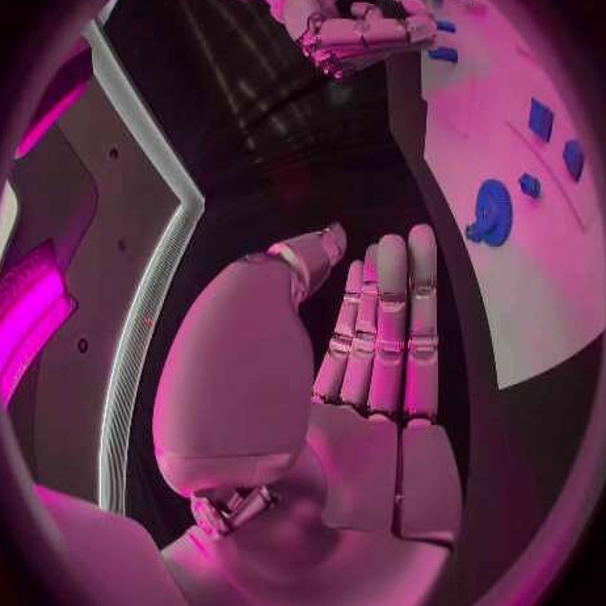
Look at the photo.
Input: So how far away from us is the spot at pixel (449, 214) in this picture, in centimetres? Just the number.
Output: 24.3
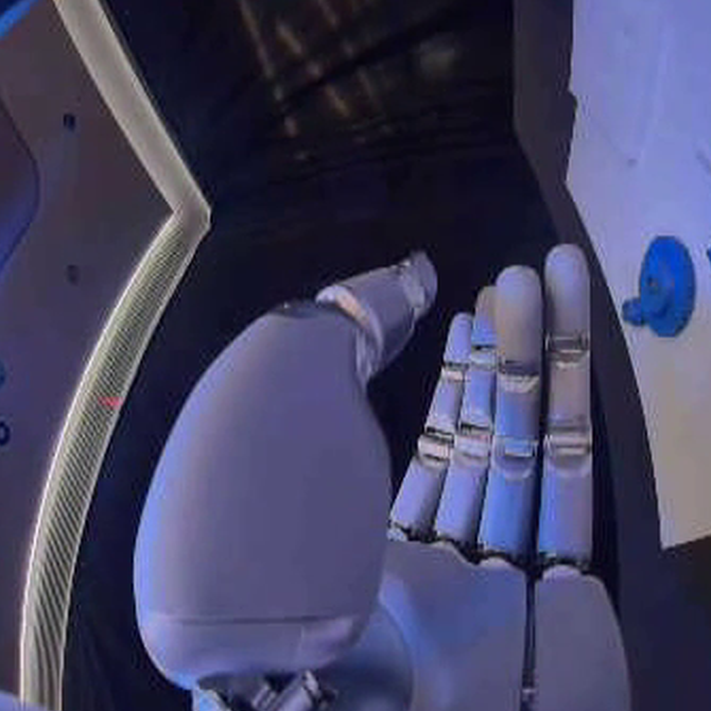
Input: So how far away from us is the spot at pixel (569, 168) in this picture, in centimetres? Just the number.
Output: 30.4
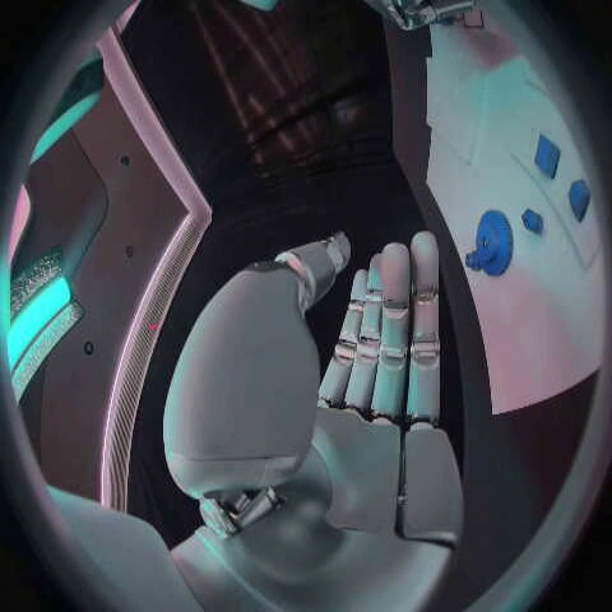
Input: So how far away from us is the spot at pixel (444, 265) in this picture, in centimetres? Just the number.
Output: 29.1
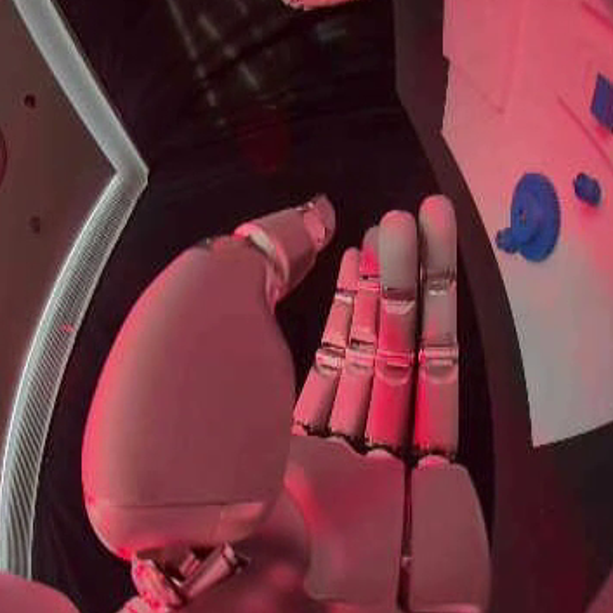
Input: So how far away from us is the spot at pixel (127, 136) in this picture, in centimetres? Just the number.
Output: 124.5
